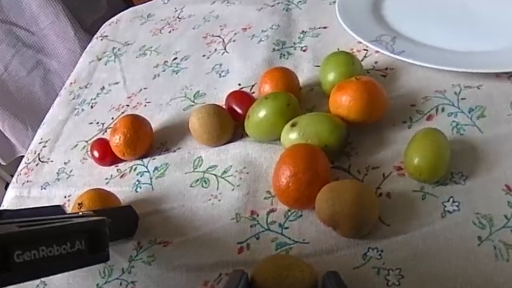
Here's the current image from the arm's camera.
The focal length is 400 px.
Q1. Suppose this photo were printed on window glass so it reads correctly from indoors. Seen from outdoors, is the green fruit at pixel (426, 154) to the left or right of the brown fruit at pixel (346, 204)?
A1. Left

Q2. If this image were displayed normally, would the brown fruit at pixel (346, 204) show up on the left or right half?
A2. Right

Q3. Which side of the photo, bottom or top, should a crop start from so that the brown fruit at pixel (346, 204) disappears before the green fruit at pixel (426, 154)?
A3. Bottom

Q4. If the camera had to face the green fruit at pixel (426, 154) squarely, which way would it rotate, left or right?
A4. Right

